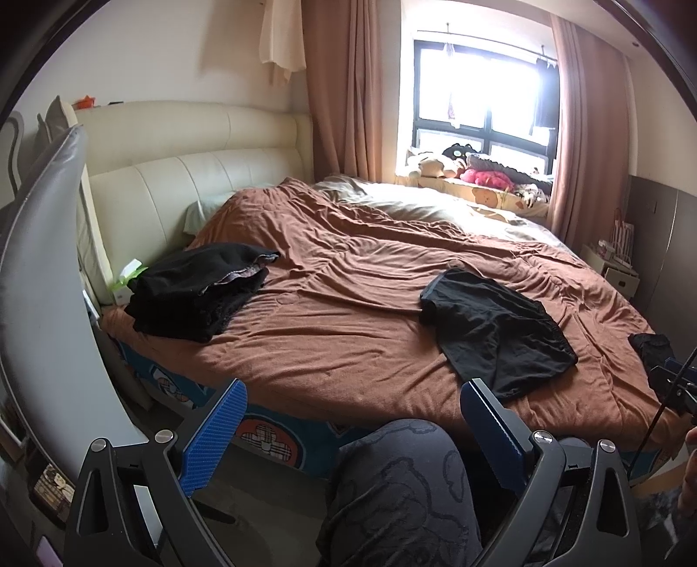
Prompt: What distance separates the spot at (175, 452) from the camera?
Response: approx. 61 mm

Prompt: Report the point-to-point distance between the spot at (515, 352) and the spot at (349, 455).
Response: approx. 364 mm

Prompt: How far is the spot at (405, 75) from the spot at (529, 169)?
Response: approx. 1523 mm

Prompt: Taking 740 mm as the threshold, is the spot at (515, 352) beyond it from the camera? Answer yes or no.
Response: no

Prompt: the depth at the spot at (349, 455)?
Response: approx. 288 mm

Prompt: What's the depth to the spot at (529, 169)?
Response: approx. 2011 mm

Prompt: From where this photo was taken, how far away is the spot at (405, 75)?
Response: approx. 1494 mm

